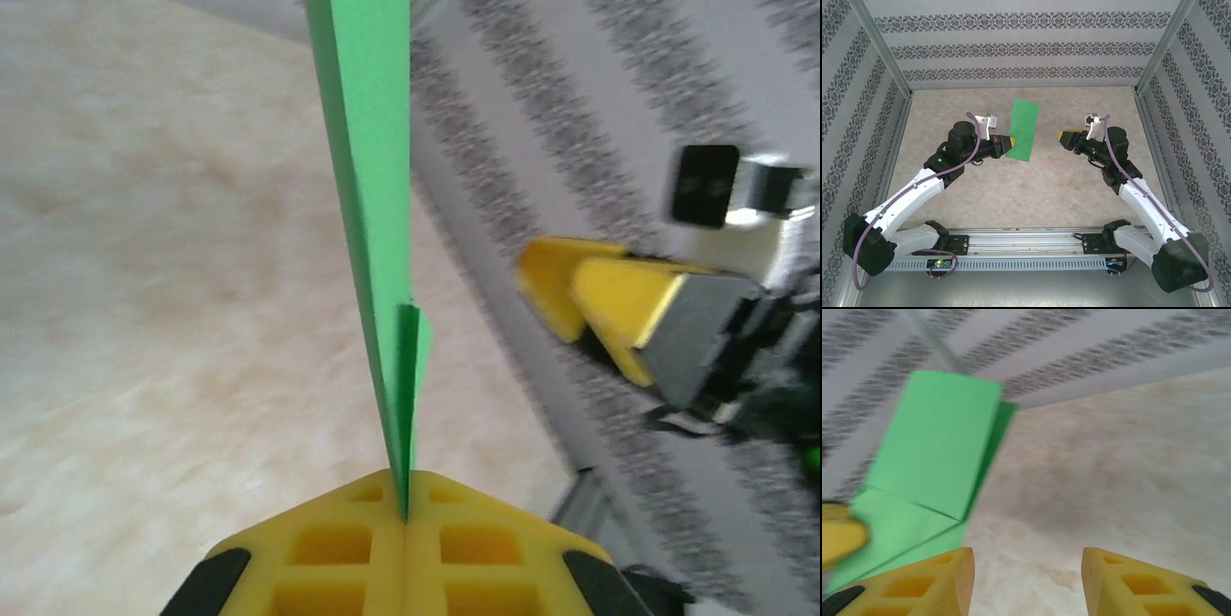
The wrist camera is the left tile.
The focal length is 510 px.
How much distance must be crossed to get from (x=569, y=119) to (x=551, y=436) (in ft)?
1.421

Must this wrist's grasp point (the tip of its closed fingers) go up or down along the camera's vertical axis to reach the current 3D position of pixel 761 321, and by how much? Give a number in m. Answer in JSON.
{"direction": "up", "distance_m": 0.030}

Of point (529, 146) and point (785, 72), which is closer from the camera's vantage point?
point (785, 72)

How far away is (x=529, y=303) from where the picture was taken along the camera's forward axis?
746mm

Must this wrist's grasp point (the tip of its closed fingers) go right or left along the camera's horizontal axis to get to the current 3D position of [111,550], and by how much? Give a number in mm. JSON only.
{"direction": "left", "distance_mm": 165}

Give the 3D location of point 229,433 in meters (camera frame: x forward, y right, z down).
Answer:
(0.364, -0.124, 0.087)

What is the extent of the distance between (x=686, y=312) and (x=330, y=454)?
0.304m

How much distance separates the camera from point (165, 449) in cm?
32.7

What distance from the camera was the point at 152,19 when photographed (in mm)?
500

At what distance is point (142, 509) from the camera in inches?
11.86

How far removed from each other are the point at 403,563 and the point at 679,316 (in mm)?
176

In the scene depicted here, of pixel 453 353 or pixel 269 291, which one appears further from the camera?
pixel 453 353

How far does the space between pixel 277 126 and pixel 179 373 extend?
1.087 ft

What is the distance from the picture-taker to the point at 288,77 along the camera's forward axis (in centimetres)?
63.2

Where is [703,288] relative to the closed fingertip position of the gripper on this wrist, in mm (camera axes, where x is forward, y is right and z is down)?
(103, 118, -44)

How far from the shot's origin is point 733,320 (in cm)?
21.7

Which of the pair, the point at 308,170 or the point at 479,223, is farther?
the point at 479,223

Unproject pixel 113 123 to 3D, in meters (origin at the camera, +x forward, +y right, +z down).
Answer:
(0.411, -0.237, -0.156)

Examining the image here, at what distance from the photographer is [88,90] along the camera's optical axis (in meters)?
0.406

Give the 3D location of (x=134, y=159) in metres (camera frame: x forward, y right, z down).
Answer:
(0.409, -0.219, -0.125)

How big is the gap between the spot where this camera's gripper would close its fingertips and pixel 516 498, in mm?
533

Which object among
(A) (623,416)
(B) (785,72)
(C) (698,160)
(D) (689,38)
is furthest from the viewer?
(A) (623,416)

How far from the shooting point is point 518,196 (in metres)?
0.729

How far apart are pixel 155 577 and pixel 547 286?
0.905 ft

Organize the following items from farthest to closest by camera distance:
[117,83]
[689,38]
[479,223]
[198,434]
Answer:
[479,223], [689,38], [117,83], [198,434]

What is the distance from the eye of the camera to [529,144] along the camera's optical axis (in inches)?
27.84

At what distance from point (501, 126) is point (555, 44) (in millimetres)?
123
